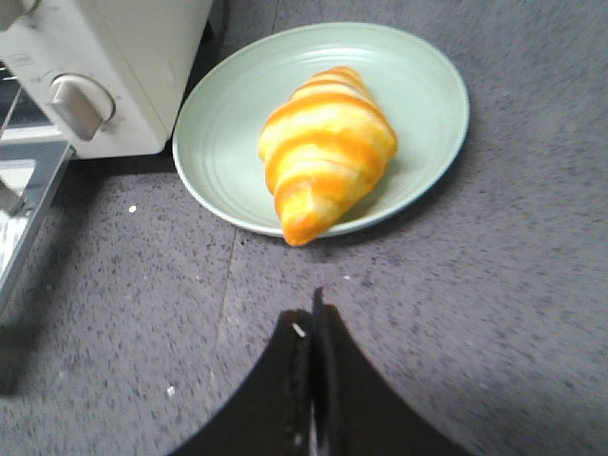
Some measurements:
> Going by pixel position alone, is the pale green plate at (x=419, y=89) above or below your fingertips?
Above.
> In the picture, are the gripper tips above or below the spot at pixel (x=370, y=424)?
Above.
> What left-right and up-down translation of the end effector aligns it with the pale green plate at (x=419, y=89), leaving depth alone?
Right: 7.8 centimetres, up: 3.9 centimetres.
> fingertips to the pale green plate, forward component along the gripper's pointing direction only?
24.3 centimetres.
